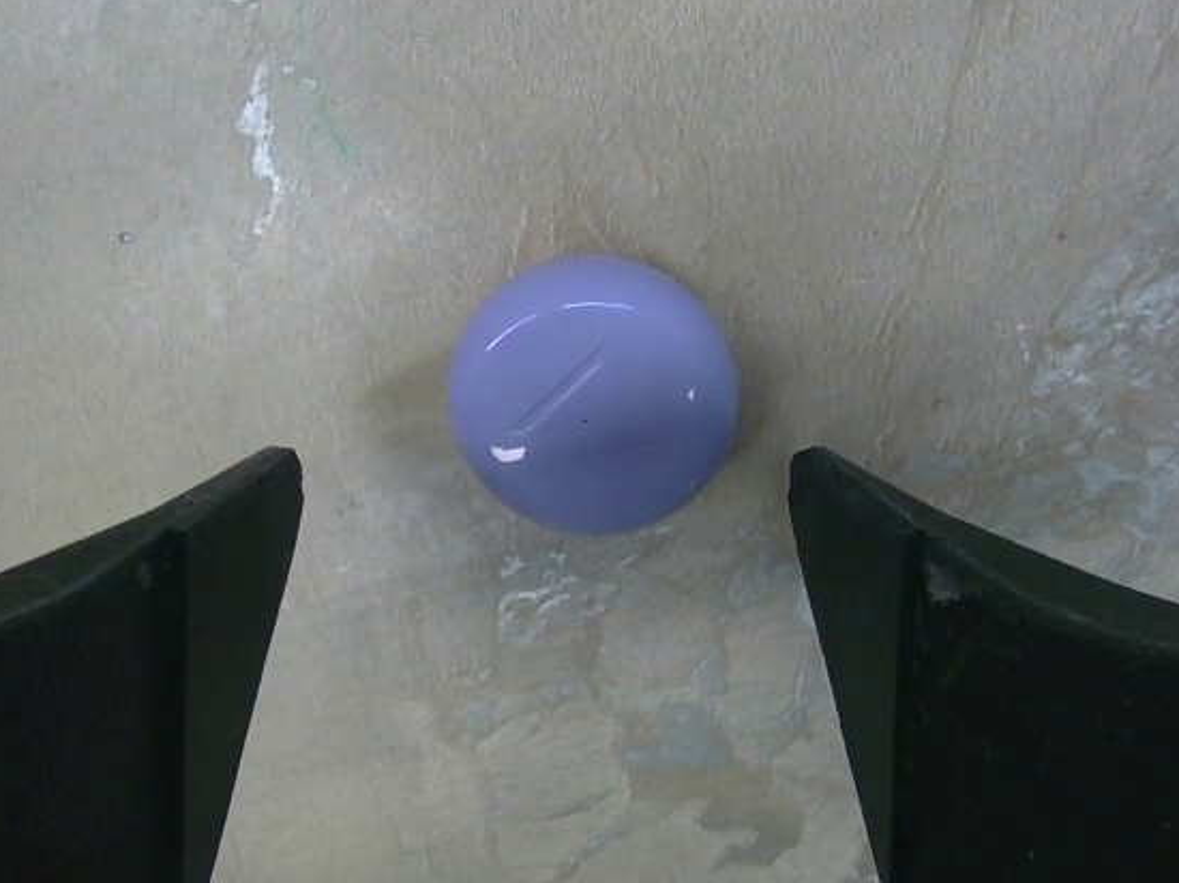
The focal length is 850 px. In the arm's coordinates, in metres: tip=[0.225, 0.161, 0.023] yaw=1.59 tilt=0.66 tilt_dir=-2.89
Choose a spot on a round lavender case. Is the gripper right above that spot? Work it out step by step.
Round lavender case: at (590, 369)
Where the gripper would land: (543, 469)
Gap right in the image ≈ 0.009 m
Gap up in the image ≈ 0.021 m
Image right, in the arm's axes = (cos(yaw), sin(yaw)) = (cos(1.59), sin(1.59)) = (-0.019, 1.000)
Image up, in the arm's axes = (-sin(yaw), cos(yaw)) = (-1.000, -0.019)
Move = gap right × image right + gap up × image up = 0.009 × (-0.019, 1.000) + 0.021 × (-1.000, -0.019) = (-0.021, 0.009) m
Target = tip + move = (0.225, 0.161) + (-0.021, 0.009) = (0.204, 0.170) m
Distance to move = √((-0.021)² + 0.009²) = 0.023 m
Lined up (within 0.02 m)? 0.023 ≥ 0.02, so no
